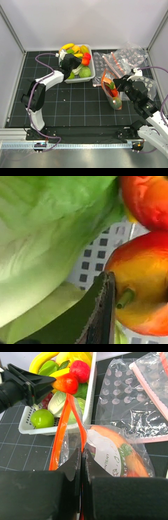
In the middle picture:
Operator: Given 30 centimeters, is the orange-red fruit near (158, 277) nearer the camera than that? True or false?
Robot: True.
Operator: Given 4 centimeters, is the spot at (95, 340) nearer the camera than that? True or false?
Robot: False.
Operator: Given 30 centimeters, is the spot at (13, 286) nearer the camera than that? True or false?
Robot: True.
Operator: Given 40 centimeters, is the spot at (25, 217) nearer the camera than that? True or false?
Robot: True.
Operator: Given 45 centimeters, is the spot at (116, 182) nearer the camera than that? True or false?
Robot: True.
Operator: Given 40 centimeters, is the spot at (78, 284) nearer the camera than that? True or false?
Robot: True.
